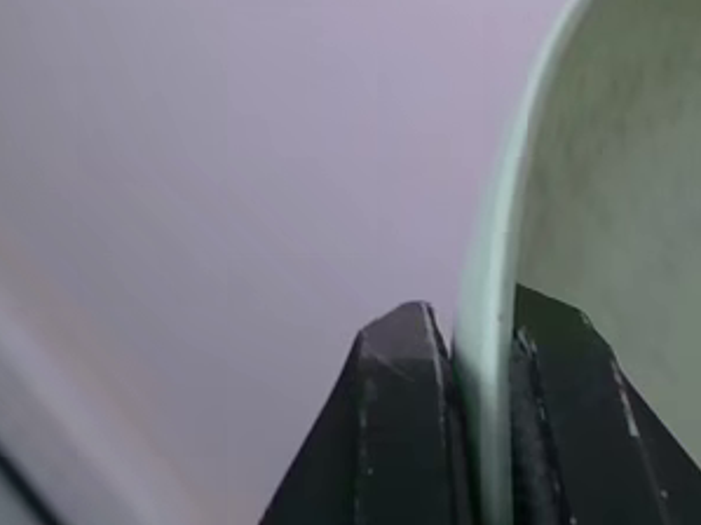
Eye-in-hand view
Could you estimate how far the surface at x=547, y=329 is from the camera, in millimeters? 78 millimeters
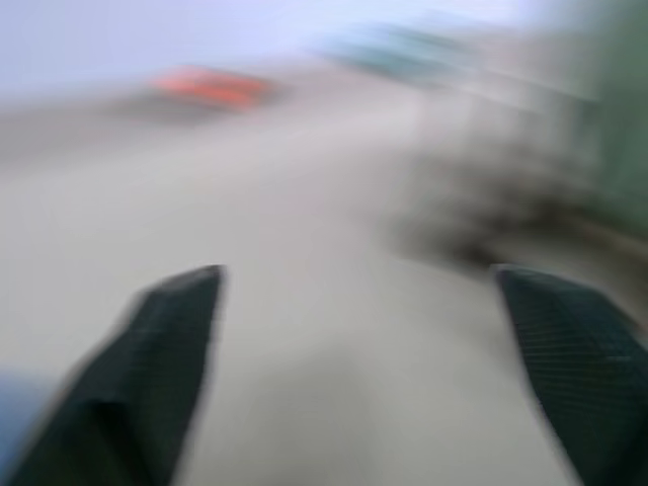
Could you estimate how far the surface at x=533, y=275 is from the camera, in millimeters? 87 millimeters
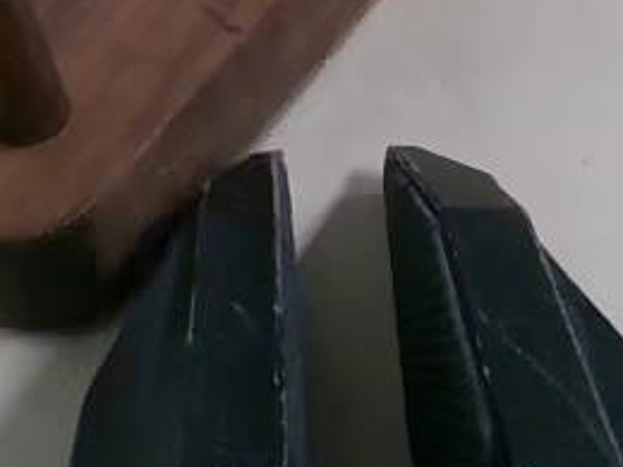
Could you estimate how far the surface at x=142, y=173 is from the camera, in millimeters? 89 millimeters
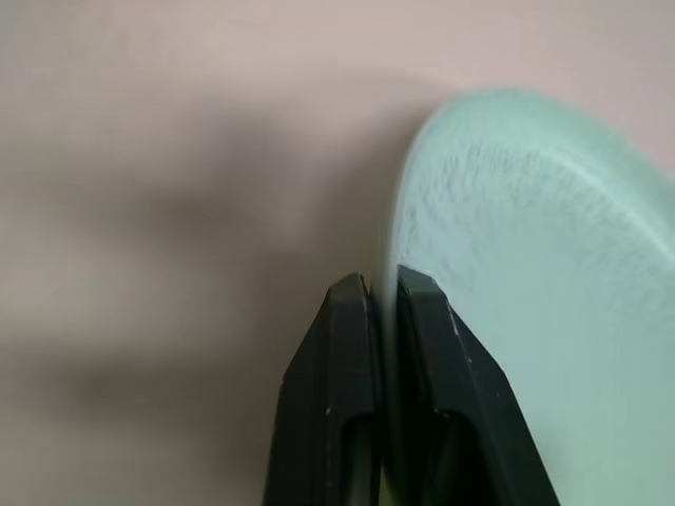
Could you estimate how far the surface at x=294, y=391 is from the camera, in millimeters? 63 millimeters
